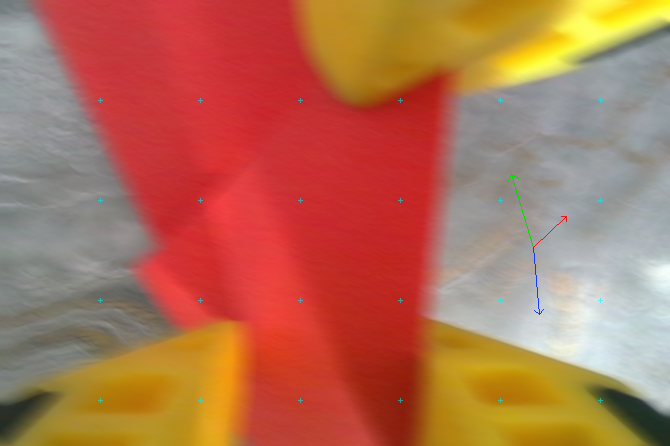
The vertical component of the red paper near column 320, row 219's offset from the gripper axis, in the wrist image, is 1 in up.
